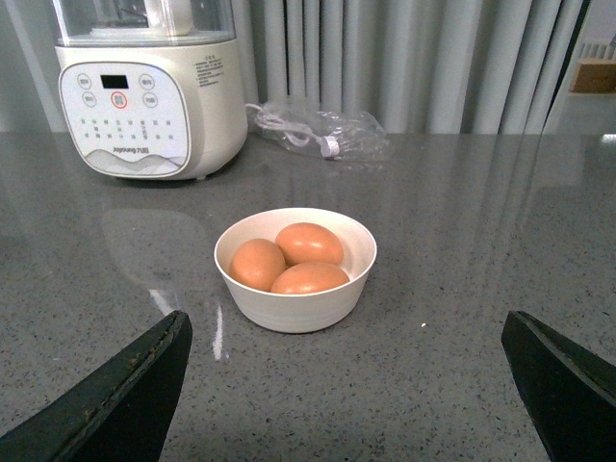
By how much, and which way, is the egg at (311, 276) off to the side of the gripper (inches)? Positive means left. +0.3
Please find the distance between the white bowl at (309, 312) and the gripper's fingertips. I need it in inches. 5.7
Teleop check — nudging the hand 2.6 inches forward, would it still be short of the egg at (311, 276)? Yes
tool tip to the white kitchen appliance, distance please
I need it in inches. 15.5
